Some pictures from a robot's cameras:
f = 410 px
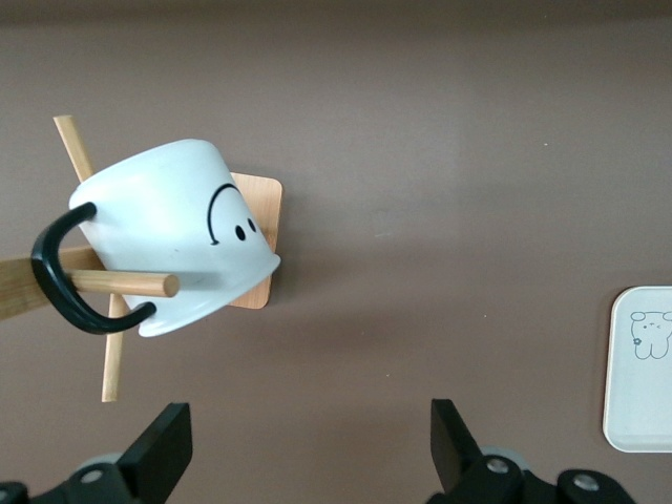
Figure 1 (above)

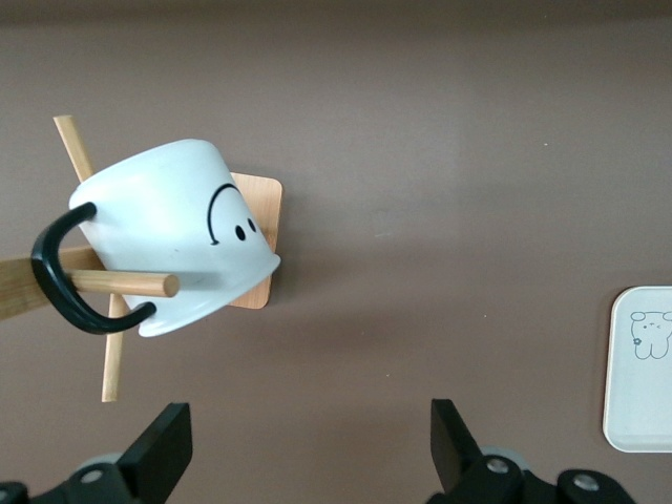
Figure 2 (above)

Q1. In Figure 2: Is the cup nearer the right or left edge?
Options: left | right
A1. left

